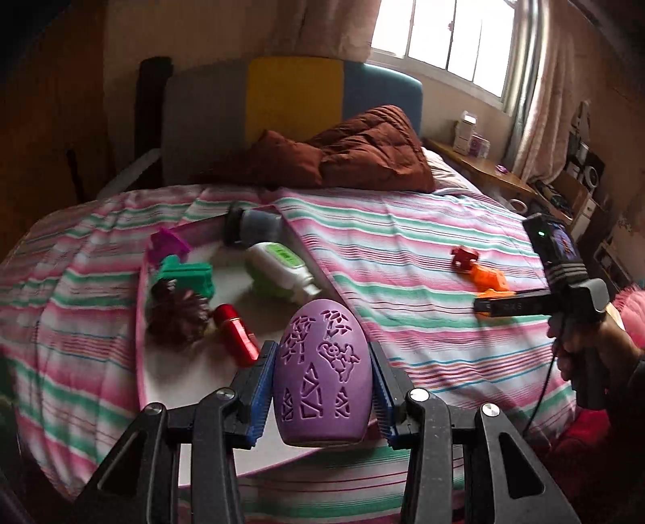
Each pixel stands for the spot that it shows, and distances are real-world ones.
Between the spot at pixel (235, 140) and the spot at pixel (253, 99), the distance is 0.186 m.
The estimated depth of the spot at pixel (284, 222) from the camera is 0.315 m.
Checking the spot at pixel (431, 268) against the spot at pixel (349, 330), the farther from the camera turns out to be the spot at pixel (431, 268).
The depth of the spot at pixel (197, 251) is 0.296 m.
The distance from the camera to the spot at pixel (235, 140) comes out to 0.826 m.
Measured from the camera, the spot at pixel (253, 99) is 0.739 m away.
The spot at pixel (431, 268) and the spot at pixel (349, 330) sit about 0.276 m from each other.
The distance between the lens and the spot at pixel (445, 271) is 0.333 m.
